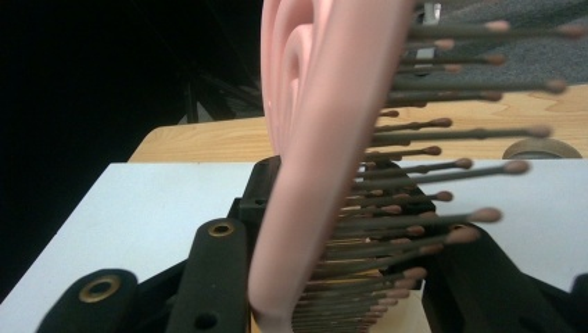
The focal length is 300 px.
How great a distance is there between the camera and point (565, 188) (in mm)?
200

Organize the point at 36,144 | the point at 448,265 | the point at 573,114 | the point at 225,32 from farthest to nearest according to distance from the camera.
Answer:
the point at 225,32 → the point at 36,144 → the point at 573,114 → the point at 448,265

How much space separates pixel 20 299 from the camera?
359mm

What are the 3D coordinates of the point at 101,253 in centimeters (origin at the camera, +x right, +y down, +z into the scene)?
(-22.4, 10.2, 35.0)

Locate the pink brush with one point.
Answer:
[319,139]

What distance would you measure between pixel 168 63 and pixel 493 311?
4.595 feet

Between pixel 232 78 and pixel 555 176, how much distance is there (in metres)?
1.389

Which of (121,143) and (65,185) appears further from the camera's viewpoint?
(121,143)

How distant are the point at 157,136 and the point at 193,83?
3.054ft

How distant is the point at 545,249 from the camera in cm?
18.3

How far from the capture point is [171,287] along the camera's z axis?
0.064 m

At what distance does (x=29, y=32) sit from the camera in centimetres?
79.6

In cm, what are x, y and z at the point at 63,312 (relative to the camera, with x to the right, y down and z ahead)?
(-3.9, 2.5, 5.1)

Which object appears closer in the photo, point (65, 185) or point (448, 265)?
point (448, 265)

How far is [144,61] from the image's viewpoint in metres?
1.147

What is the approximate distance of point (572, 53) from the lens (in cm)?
102.5

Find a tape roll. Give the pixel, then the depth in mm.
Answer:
[541,147], 237 mm

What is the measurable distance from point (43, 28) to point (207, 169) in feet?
2.721

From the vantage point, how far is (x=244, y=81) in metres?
1.462
